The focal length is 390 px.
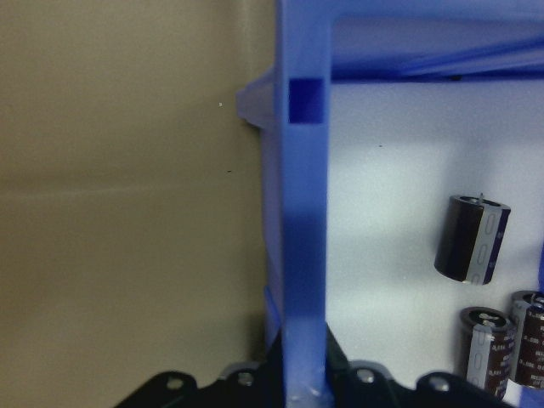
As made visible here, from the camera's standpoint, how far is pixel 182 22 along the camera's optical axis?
0.22 m

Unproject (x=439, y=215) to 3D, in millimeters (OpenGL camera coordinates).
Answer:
(97, -7, -234)

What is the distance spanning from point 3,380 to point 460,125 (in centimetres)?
32.3

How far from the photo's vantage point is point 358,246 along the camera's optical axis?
23.4cm

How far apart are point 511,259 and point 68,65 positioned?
0.939 ft

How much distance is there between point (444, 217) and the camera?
23.4cm

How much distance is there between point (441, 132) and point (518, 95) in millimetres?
50

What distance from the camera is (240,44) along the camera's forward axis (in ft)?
0.73

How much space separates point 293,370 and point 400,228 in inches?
5.69

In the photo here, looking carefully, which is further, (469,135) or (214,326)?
(214,326)

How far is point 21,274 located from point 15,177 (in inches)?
2.36

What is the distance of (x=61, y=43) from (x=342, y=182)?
170 mm

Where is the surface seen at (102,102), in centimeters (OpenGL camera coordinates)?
(-9.7, 5.7, -22.0)

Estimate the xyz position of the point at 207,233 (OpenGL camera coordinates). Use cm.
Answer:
(-4.3, -1.9, -24.7)

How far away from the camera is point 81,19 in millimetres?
208

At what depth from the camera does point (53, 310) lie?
24.5cm

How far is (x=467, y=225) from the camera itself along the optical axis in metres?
0.21

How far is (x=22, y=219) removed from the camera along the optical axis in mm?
229

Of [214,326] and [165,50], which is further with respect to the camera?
[214,326]

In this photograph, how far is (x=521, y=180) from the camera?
23.6 cm

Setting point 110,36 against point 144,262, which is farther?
point 144,262
